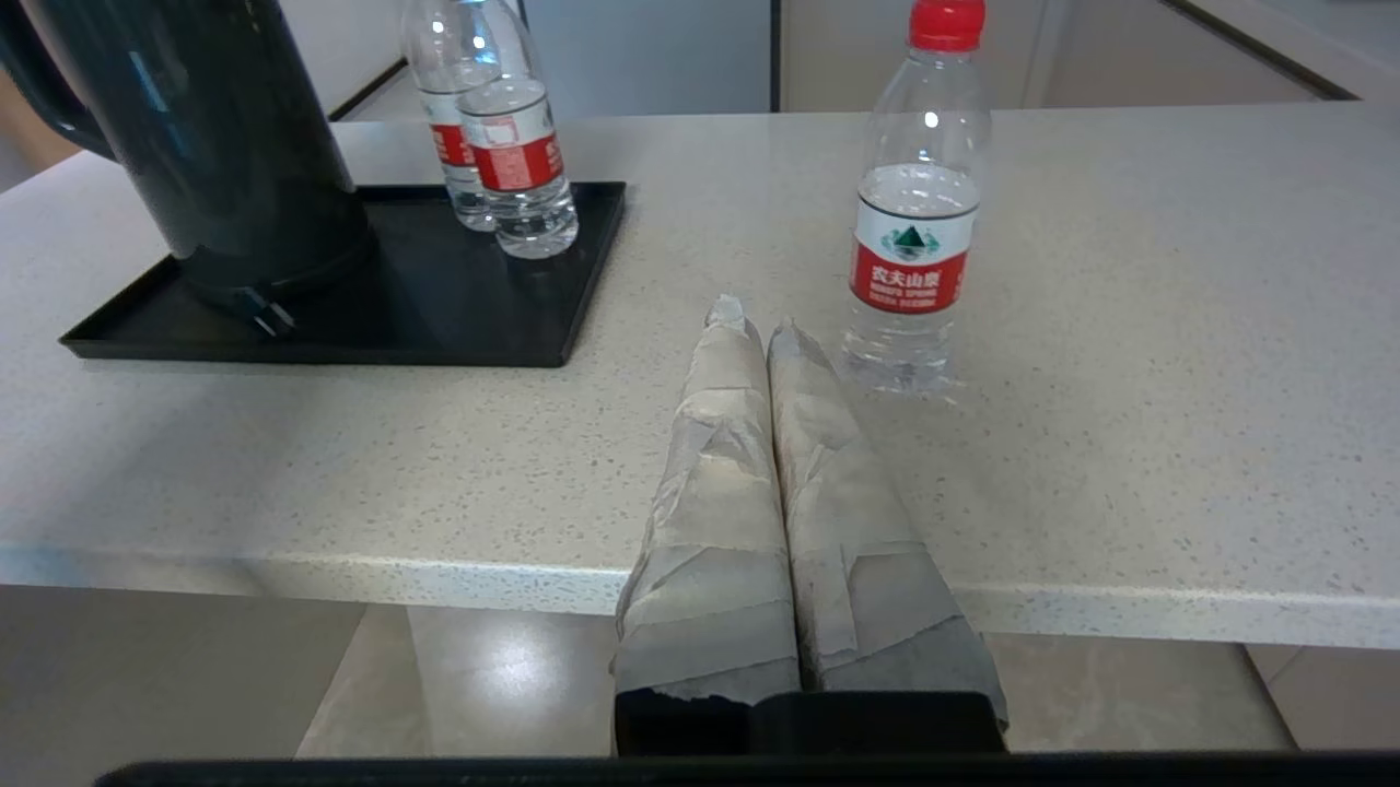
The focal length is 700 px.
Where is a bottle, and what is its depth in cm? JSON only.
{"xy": [503, 105], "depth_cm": 47.6}
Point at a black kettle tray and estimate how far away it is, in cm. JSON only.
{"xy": [444, 304], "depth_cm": 50.7}
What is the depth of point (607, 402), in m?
0.42
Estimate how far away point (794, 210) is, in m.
0.58
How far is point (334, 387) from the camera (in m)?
0.45
